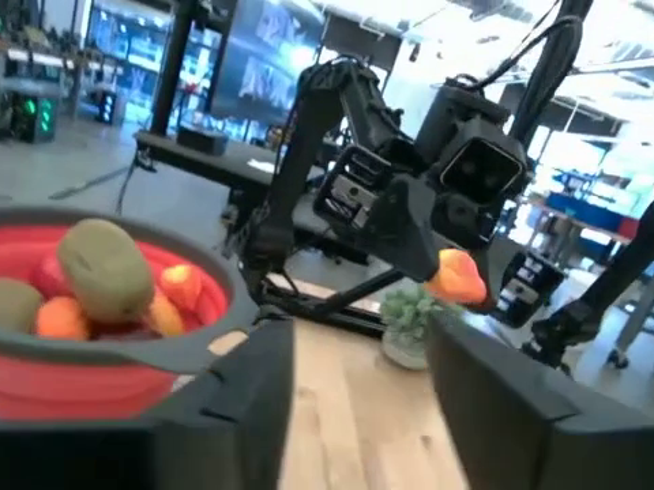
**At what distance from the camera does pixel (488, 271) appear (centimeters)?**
27.7cm

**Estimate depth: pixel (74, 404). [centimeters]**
22.8cm

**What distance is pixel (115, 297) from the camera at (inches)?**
10.0in

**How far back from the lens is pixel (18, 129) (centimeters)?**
417.8cm

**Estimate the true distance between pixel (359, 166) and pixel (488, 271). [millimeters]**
112mm

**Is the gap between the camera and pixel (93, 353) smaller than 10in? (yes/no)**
yes

